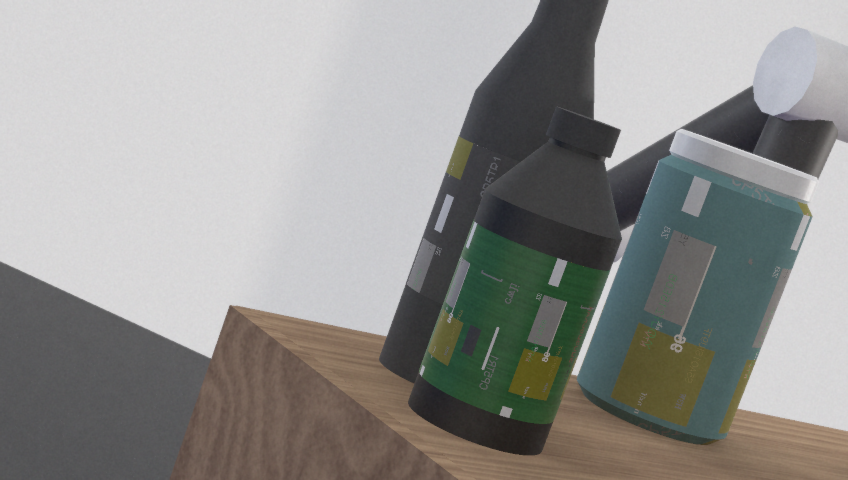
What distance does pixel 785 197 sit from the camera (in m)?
0.821

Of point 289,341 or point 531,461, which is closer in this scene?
point 531,461

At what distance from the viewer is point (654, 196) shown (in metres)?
0.841

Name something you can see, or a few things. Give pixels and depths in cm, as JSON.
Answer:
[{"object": "jar", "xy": [697, 289], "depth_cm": 81.8}]

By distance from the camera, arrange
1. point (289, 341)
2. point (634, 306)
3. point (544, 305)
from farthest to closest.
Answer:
1. point (634, 306)
2. point (289, 341)
3. point (544, 305)

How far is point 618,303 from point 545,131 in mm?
149

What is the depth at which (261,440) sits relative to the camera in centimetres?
72.7

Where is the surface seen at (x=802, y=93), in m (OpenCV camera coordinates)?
(0.288, -0.111, 1.213)

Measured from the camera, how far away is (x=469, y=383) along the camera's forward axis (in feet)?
2.222

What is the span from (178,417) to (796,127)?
4.009 m

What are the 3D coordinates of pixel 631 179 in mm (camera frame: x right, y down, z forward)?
(185, -54, 1424)

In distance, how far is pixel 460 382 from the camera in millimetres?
679

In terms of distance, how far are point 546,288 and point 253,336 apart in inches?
6.15

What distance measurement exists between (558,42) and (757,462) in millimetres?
267

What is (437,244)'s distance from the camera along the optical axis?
74.8cm

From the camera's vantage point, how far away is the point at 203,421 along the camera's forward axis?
2.528ft

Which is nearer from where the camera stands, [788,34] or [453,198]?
[453,198]

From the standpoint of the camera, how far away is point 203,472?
76.1 centimetres
